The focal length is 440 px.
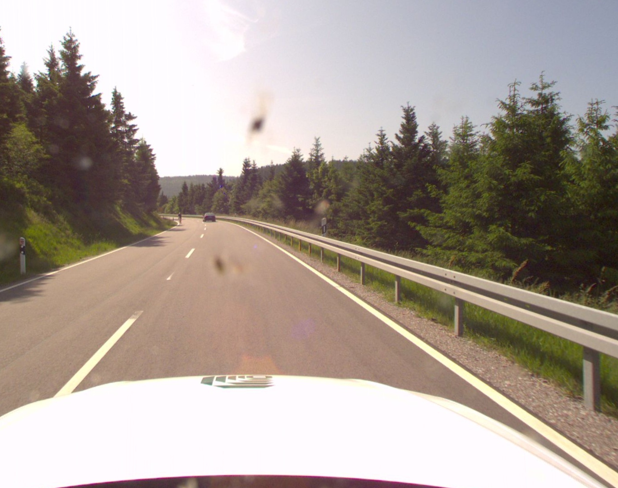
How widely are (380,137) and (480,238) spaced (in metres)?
19.9

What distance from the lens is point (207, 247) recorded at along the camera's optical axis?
19.0 meters

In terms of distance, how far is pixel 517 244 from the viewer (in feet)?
49.4

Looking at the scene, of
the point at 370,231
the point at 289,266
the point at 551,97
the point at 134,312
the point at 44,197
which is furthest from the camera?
the point at 370,231

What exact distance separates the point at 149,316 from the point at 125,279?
13.5 ft

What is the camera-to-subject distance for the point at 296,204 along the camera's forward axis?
168ft

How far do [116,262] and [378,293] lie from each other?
355 inches

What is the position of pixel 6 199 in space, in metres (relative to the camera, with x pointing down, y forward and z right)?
(-1.95, 17.94, -13.96)

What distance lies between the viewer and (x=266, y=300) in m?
7.65

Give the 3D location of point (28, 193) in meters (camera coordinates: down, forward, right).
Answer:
(-2.68, 21.97, -15.71)

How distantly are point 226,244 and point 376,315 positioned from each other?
1482 centimetres

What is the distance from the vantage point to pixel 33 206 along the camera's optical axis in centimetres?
2003

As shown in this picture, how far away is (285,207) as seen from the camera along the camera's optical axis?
51.2m

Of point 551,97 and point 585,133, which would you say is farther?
point 551,97

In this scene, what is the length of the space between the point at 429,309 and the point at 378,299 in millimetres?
1152

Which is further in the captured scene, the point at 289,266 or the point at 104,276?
the point at 289,266

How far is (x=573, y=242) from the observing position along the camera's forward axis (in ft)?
52.7

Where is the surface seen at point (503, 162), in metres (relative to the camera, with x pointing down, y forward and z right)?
(-2.80, 16.26, 6.41)

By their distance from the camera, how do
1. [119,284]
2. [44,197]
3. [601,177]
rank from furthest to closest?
[44,197] > [601,177] > [119,284]

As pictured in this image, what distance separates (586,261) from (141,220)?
36.8 metres

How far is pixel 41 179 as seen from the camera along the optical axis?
2541 centimetres

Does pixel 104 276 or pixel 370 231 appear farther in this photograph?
pixel 370 231

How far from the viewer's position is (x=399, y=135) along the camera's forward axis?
2880 cm
